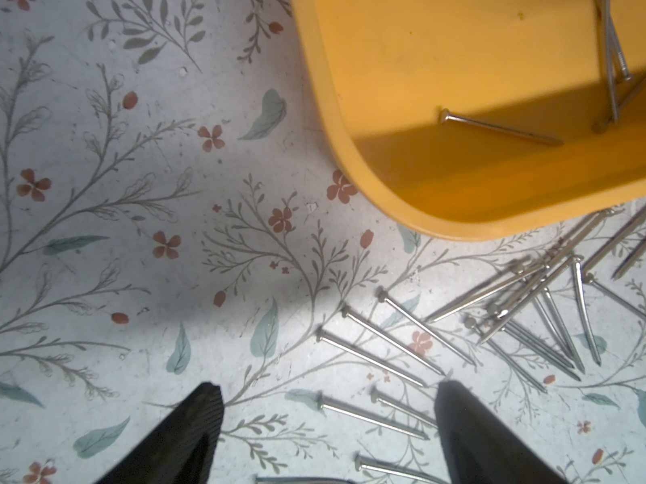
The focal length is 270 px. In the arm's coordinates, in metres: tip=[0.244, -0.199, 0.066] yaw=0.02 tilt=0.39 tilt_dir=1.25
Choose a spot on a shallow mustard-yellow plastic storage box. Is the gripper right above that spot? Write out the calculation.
Shallow mustard-yellow plastic storage box: pixel (500, 61)
Spot straight below the gripper: (312, 329)
Gap right in the picture ≈ 0.099 m
Gap up in the picture ≈ 0.132 m
Picture right, in the arm's axes = (cos(yaw), sin(yaw)) = (cos(0.02), sin(0.02)) = (1.000, 0.020)
Picture up, in the arm's axes = (-sin(yaw), cos(yaw)) = (-0.020, 1.000)
Move = gap right × picture right + gap up × picture up = 0.099 × (1.000, 0.020) + 0.132 × (-0.020, 1.000) = (0.096, 0.134) m
Target = tip + move = (0.244, -0.199) + (0.096, 0.134) = (0.340, -0.065) m
Length of the move = √(0.096² + 0.134²) = 0.165 m
Lined up (within 0.02 m)? 0.165 ≥ 0.02, so no
